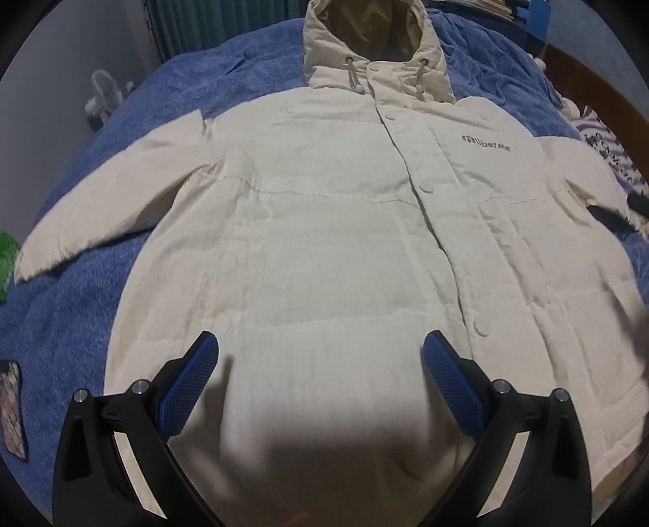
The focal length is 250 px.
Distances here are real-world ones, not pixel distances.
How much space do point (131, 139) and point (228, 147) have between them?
269 mm

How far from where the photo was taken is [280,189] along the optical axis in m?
0.23

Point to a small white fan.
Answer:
[102, 97]

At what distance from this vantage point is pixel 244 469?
90mm

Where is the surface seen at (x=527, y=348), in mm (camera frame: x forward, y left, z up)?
(114, -133, -53)

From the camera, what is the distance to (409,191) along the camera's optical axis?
0.732 ft

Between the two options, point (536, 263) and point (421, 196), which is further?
point (421, 196)

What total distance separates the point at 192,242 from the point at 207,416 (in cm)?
12.5

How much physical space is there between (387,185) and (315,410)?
0.20 metres

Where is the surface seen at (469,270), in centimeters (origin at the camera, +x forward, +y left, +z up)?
(15.8, -10.6, -0.3)

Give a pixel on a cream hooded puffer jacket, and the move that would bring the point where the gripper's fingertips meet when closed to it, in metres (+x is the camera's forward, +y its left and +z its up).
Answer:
[332, 243], offset (0.049, -0.008, 0.051)

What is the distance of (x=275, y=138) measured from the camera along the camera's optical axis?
0.27 m

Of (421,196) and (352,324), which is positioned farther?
(421,196)

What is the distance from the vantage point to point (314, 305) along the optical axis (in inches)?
5.72

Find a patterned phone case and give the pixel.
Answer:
[9,410]

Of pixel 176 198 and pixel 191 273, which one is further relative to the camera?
pixel 176 198

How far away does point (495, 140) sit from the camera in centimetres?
26.9

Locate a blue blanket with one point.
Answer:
(73,307)

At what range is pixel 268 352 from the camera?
4.99 inches

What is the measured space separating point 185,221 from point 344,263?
13.5 cm

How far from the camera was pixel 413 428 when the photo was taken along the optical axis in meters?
0.10
